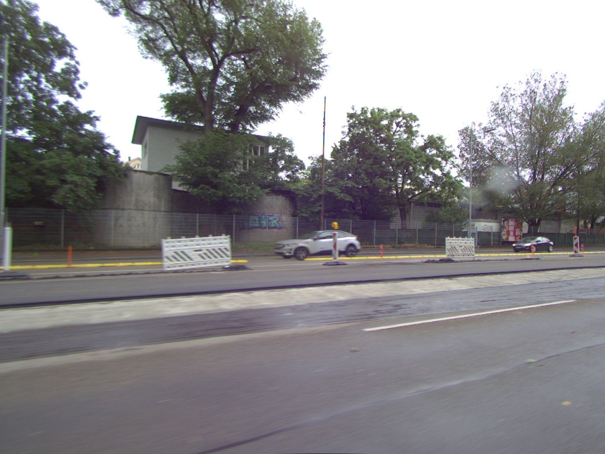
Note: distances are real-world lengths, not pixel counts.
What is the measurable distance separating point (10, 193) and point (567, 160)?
49774 mm

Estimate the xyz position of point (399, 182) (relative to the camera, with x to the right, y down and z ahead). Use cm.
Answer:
(842, -365, 3169)

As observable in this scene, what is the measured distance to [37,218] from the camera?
2453cm

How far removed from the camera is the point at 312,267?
1216 cm

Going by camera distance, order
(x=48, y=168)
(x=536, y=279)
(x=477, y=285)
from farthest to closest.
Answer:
(x=48, y=168) → (x=536, y=279) → (x=477, y=285)

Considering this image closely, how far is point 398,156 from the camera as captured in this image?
3462cm

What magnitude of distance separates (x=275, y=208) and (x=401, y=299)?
860 inches

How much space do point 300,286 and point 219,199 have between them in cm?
1919

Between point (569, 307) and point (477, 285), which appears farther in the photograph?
point (477, 285)

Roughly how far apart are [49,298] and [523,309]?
9.02m

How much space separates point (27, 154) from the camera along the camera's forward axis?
21.8 m

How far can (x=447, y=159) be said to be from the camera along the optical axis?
117ft

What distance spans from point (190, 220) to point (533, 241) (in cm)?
2593

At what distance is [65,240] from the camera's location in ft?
86.4

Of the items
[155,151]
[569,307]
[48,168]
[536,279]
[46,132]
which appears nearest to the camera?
[569,307]

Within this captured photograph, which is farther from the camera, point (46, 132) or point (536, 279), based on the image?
point (46, 132)

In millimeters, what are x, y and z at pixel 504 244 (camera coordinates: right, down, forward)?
(22772, 1873, 40675)

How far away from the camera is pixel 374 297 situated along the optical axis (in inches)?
318

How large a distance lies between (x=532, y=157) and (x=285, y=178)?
1118 inches

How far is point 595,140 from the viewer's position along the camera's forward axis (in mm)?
37367

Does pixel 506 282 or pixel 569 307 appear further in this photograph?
pixel 506 282

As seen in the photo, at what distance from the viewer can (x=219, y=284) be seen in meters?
8.93

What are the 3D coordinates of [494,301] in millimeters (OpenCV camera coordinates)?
(4132, 1549, 7767)
